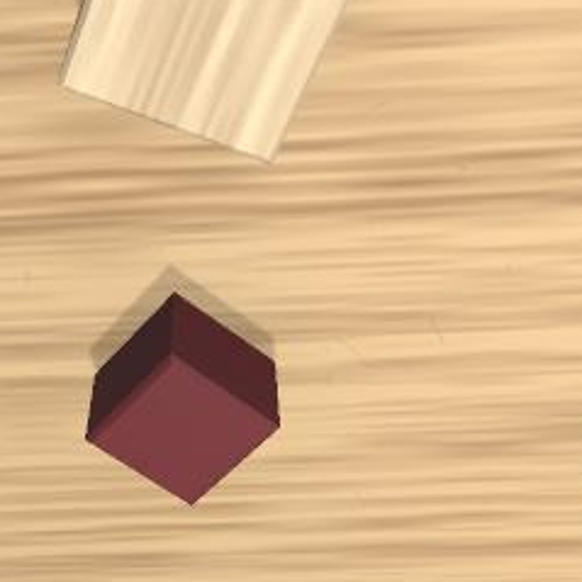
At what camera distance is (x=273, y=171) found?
0.855 ft

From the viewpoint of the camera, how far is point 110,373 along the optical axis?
277 millimetres

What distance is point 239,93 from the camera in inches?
8.04

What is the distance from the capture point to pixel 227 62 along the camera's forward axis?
0.659ft

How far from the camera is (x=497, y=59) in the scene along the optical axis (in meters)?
0.25

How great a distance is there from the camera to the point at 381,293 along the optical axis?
0.28 m

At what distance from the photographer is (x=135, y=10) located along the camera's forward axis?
0.20 meters

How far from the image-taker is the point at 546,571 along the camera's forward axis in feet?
1.10
